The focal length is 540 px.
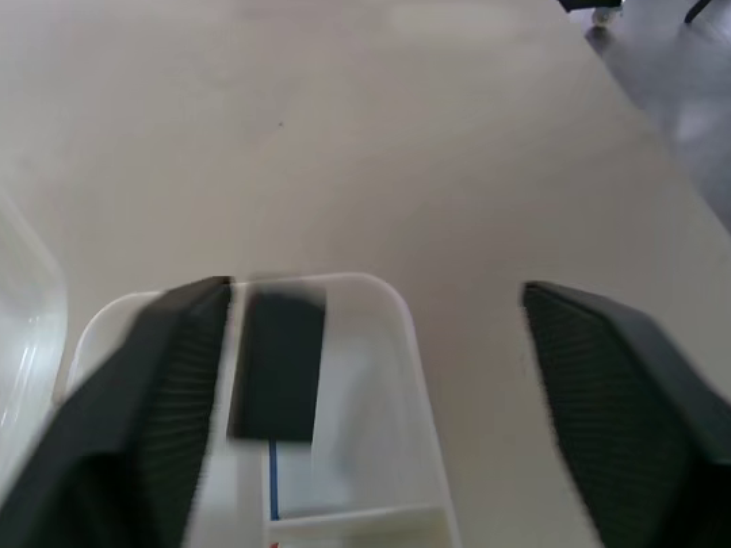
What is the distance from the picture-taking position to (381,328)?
15.1 cm

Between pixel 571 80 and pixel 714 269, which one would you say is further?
pixel 571 80

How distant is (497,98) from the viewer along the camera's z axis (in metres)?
0.225

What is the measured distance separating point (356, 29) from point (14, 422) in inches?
8.75

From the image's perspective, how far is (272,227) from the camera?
181mm

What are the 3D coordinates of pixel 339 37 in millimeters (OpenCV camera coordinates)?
(-13, -116, 256)

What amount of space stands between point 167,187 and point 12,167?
65 mm

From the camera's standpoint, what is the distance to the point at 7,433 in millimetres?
133

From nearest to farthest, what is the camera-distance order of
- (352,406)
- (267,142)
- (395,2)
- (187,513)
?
(187,513) < (352,406) < (267,142) < (395,2)

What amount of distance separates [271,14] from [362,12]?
4.7cm

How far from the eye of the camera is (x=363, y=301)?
0.156 m

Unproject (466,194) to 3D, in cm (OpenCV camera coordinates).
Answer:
(3.5, -2.8, 19.0)

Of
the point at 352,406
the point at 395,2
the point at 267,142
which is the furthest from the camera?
the point at 395,2

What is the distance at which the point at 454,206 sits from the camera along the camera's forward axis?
0.612ft

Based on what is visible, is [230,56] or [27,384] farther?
[230,56]

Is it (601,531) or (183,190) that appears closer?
(601,531)

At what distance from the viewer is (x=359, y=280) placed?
16.2cm

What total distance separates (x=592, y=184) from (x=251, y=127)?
0.437ft

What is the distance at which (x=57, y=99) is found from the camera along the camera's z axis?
0.228 meters

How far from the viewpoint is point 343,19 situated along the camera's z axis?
0.265 m

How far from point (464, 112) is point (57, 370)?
6.88 inches

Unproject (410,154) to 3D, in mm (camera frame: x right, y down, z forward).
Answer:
(17, -46, 204)
